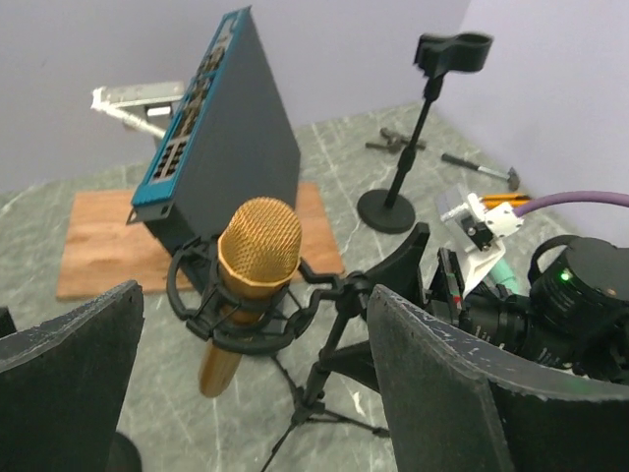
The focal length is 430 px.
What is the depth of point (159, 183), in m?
0.387
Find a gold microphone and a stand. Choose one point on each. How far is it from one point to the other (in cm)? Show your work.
Gold microphone: pixel (257, 245), depth ≈ 22.8 cm
Stand: pixel (457, 53), depth ≈ 56.1 cm
Gap across the image ≈ 35.6 cm
Depth gap = 56.1 − 22.8 = 33.3 cm
Total distance = √(gap across the image² + depth gap²) = √(35.6² + 33.3²) = 48.7 cm
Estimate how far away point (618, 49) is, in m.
0.717
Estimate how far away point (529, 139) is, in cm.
90.2
